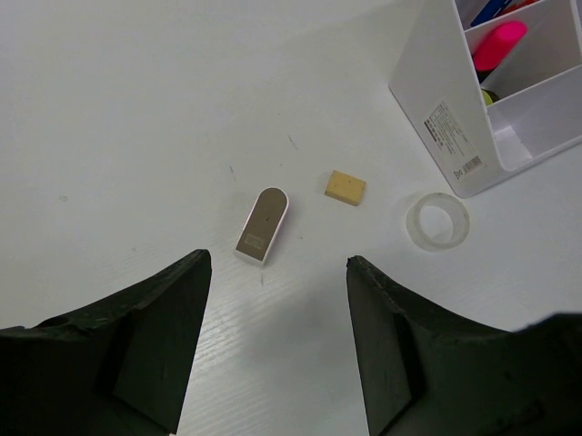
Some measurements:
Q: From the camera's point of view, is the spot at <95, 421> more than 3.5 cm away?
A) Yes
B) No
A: A) Yes
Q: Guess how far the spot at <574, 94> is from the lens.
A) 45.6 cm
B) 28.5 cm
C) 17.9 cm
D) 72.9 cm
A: B) 28.5 cm
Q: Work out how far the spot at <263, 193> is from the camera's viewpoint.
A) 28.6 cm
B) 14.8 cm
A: A) 28.6 cm
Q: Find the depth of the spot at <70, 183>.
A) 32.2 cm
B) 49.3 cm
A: A) 32.2 cm
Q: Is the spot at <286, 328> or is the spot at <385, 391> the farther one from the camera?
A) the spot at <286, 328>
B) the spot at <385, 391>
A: A) the spot at <286, 328>
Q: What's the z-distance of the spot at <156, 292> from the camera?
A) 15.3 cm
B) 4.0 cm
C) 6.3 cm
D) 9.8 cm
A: D) 9.8 cm
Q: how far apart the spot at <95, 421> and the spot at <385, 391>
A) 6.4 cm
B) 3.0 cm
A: A) 6.4 cm
